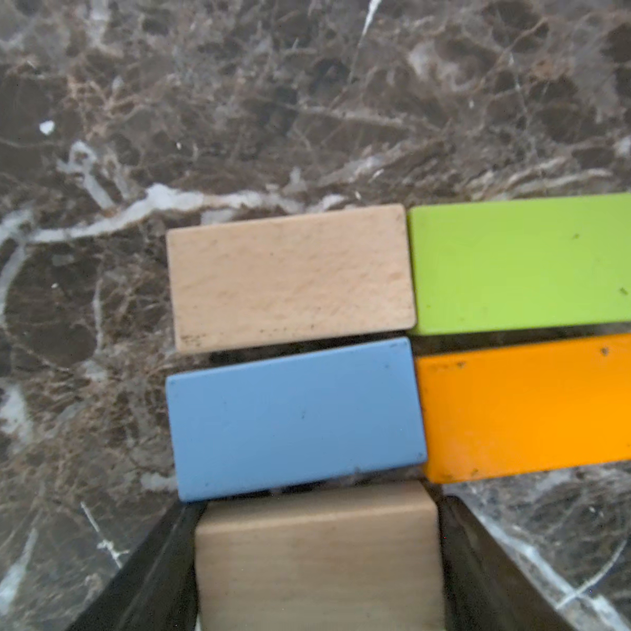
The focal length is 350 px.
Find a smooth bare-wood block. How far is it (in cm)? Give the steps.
Pixel: (305, 277)
Opposite edges: (171, 292), (410, 266)
Span in pixels = √((410 - 171)² + (292 - 266)²) = 240 px
True span ≈ 5.9 cm
Distance = focal length · true span / span in pixels = 350 · 5.9 / 240 = 8.6 cm
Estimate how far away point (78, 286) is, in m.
0.101
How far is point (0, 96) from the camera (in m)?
0.102
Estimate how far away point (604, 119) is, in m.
0.103
